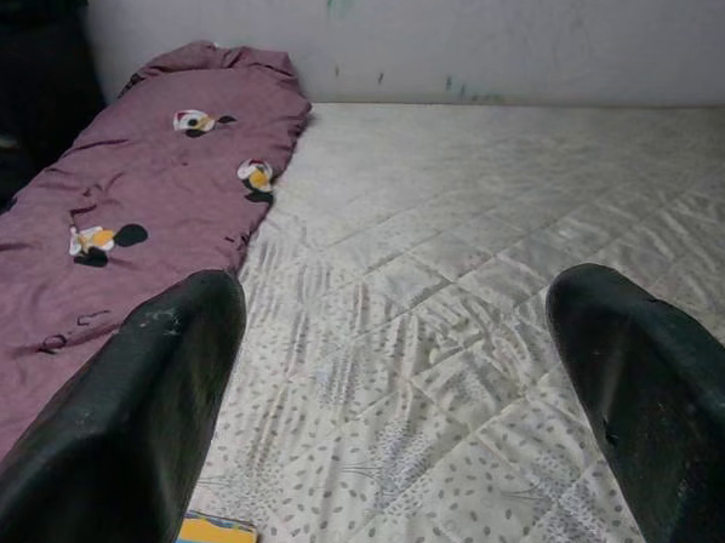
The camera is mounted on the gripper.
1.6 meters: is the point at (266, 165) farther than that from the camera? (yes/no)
No
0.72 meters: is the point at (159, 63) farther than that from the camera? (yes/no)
Yes
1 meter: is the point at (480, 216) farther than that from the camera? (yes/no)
No
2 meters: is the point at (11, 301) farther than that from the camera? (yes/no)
No
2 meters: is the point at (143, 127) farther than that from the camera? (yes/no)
No
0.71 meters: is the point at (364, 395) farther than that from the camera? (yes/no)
No
